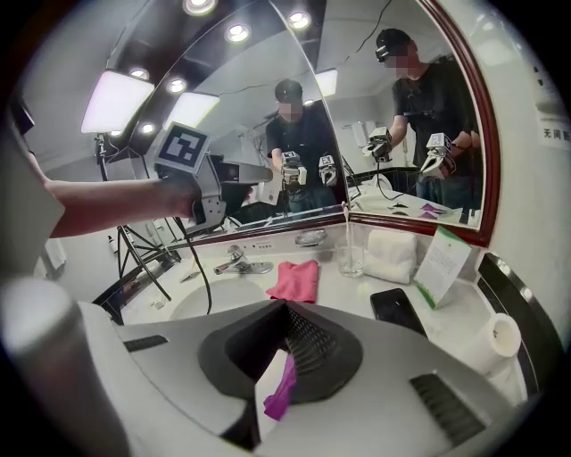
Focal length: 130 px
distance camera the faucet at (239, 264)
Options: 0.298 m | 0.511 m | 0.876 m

0.511 m

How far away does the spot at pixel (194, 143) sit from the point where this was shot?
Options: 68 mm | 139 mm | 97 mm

139 mm

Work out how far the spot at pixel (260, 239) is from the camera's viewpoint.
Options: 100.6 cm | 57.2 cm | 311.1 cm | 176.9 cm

57.2 cm

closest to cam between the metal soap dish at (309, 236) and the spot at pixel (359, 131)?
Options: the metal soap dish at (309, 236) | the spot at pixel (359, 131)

the metal soap dish at (309, 236)

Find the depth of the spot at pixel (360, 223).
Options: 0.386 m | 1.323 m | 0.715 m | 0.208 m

0.386 m

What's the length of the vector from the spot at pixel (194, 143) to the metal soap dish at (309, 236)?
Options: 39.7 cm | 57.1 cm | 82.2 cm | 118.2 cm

39.7 cm

